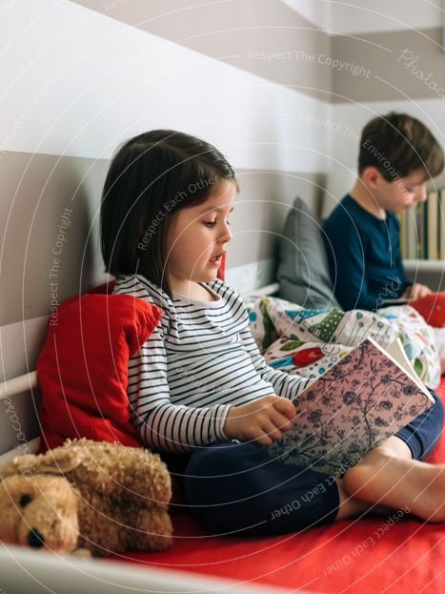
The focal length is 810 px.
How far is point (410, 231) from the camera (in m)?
2.404
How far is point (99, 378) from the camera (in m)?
1.009
